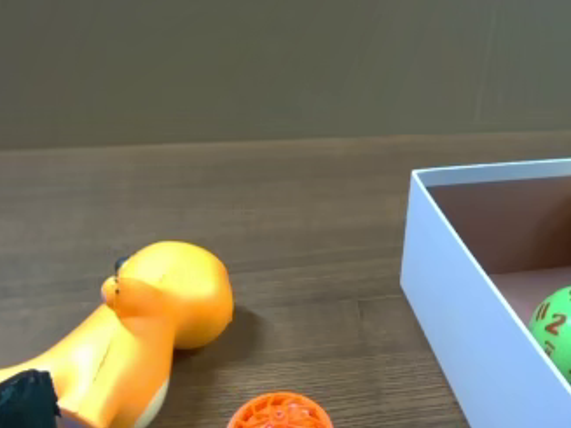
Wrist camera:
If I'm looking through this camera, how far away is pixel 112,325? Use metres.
Around 0.279m.
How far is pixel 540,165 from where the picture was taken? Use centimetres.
Pixel 540,165 sits about 36.4cm away.
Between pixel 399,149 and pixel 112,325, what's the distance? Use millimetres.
Close to 404mm.
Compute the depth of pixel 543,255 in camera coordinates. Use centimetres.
It's 40.4cm away.
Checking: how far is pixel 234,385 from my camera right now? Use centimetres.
I'd estimate 32.9cm.
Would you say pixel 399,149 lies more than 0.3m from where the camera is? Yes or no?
yes
